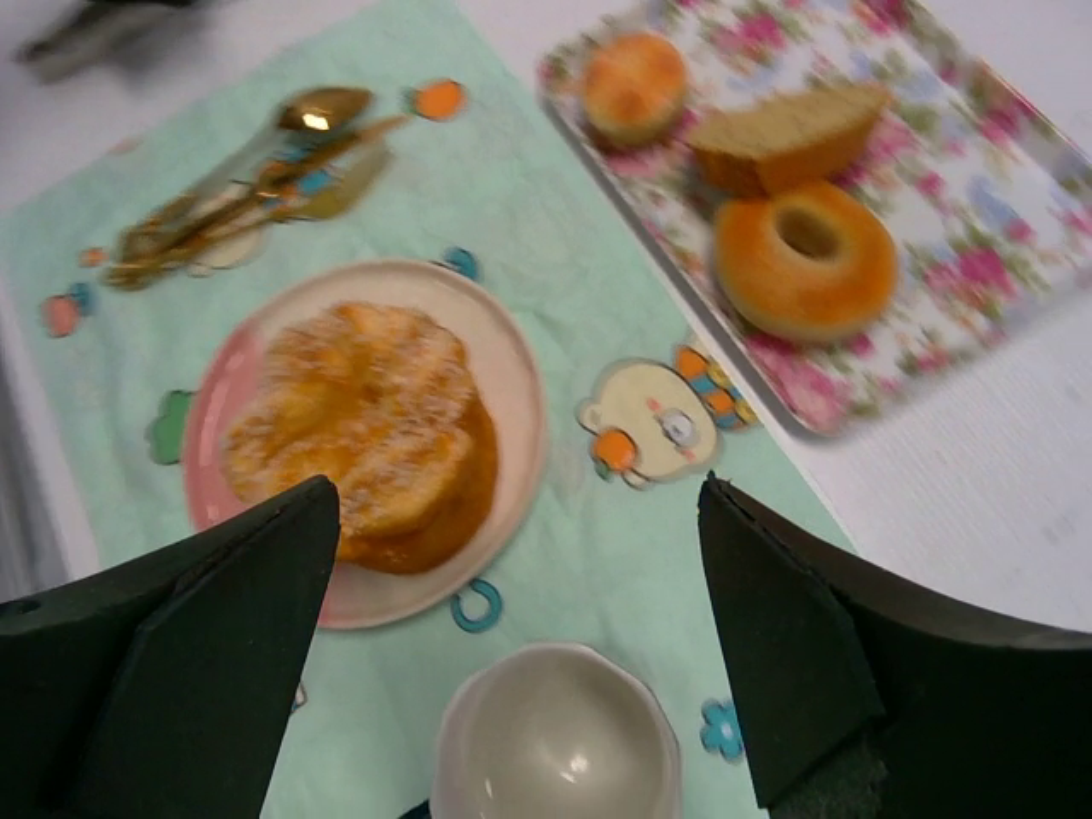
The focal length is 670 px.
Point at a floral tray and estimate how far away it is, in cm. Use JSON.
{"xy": [980, 191], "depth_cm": 36.5}
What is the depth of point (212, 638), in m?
0.090
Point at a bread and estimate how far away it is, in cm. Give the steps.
Location: (775, 145)
Opposite edges: (698, 165), (879, 117)
Apparent size = sqrt((879 - 698)**2 + (165 - 117)**2) = 187 px
True size ~ 9.6 cm
Depth = focal length * true size / apparent size = 670 * 9.6 / 187 = 34.4 cm
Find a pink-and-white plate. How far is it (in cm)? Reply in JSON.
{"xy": [365, 598], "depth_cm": 34.5}
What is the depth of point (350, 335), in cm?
29.8
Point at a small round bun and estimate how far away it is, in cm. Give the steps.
Location: (806, 256)
Opposite edges: (721, 284), (894, 247)
Apparent size = sqrt((894 - 721)**2 + (284 - 247)**2) = 177 px
True size ~ 8.5 cm
Depth = focal length * true size / apparent size = 670 * 8.5 / 177 = 32.2 cm
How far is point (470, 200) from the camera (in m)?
0.411
